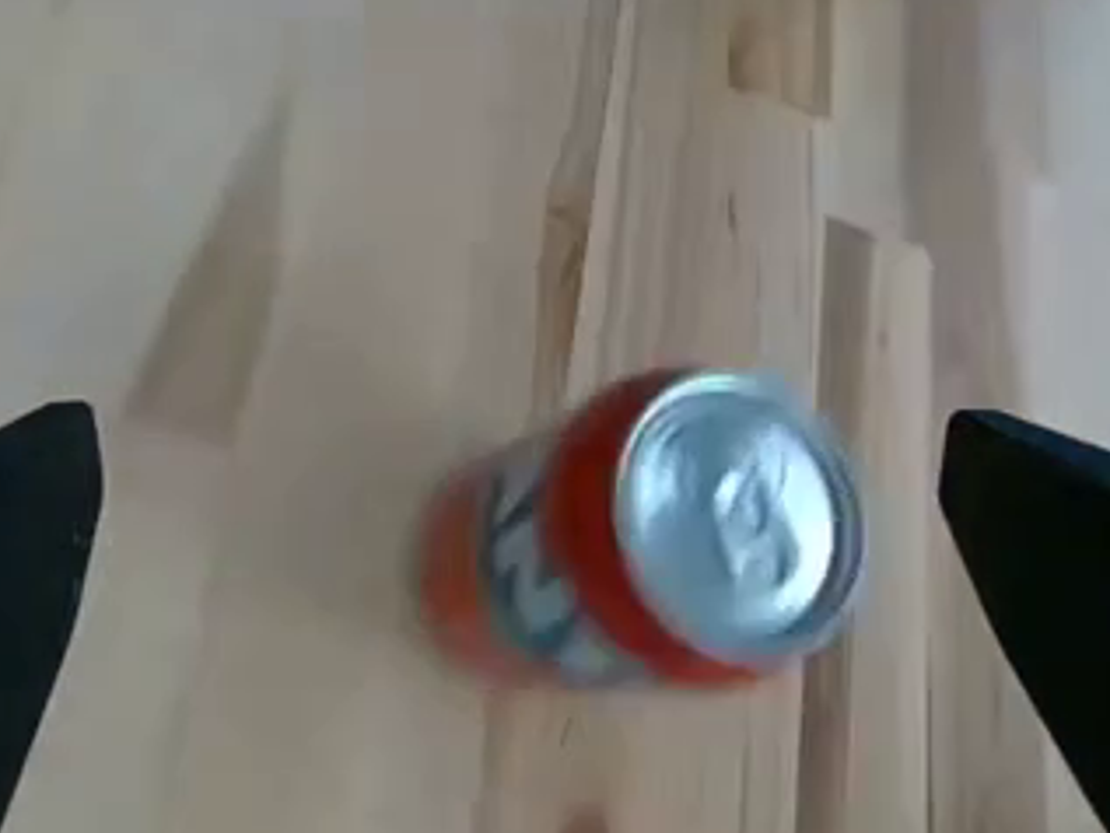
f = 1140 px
(1) Planning a pinch grasp on the red canned beverage: how wide is it in cm? Answer in JSON.
Solution: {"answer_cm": 6.0}
(2) So how far away from us is the red canned beverage in this picture in cm? Answer in JSON.
Solution: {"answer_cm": 21.1}
